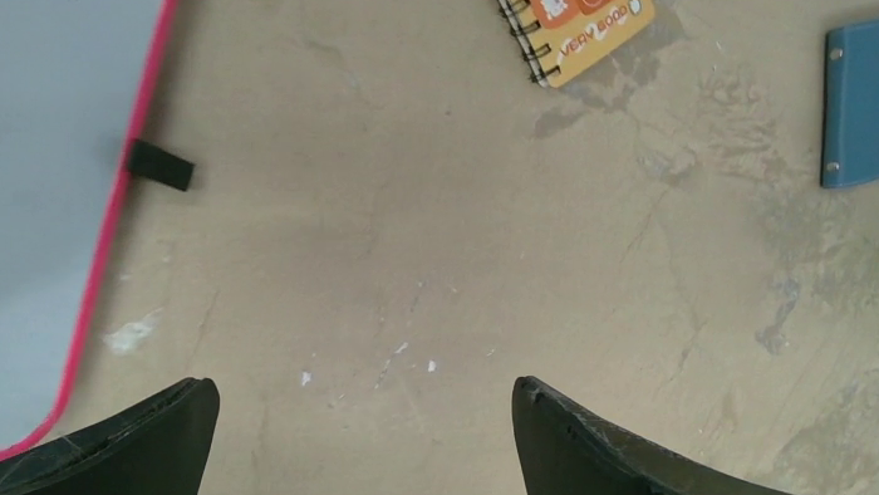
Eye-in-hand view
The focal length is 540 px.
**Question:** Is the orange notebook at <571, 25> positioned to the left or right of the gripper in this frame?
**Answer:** From the hand's current position, the orange notebook at <571, 25> is to the right.

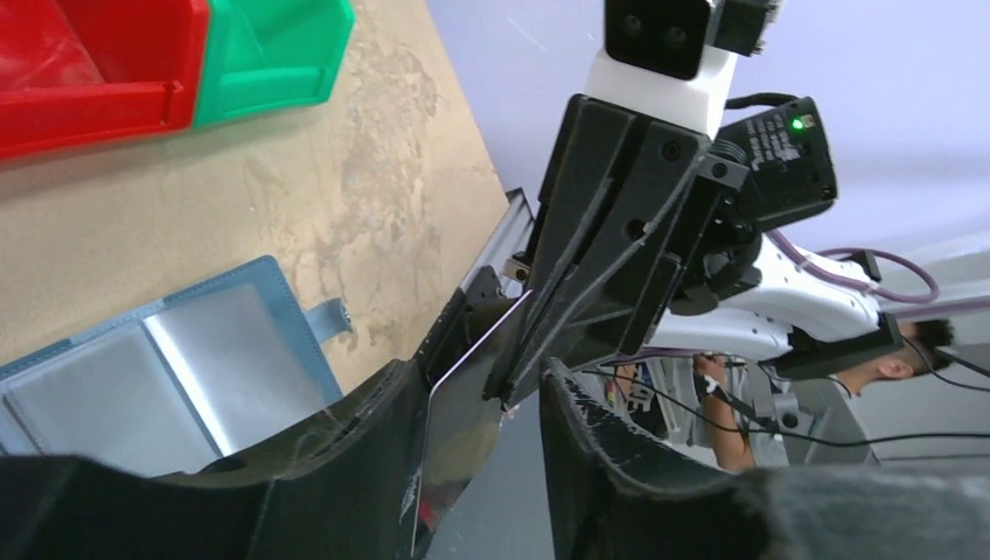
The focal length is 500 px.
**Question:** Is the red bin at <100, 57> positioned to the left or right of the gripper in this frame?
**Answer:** From the hand's current position, the red bin at <100, 57> is to the left.

